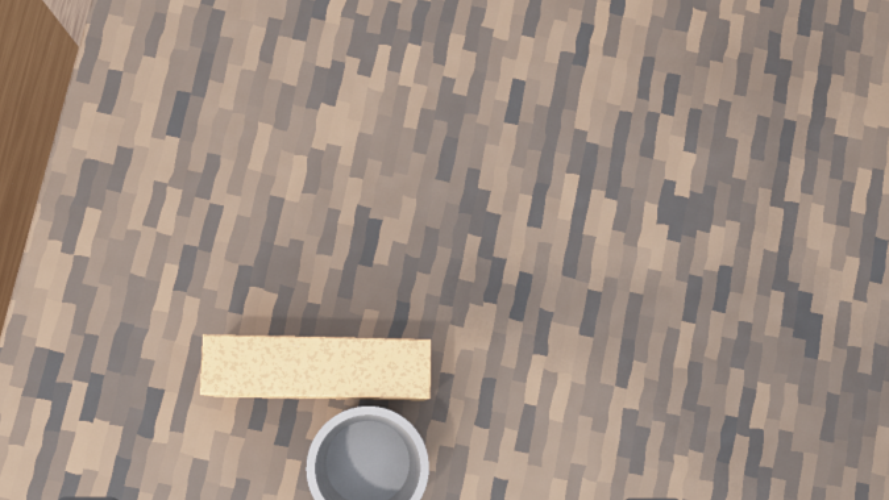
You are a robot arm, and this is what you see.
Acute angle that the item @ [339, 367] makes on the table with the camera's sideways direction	1 degree
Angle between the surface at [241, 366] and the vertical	90 degrees
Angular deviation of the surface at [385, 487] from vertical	90 degrees
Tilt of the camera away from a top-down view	13 degrees
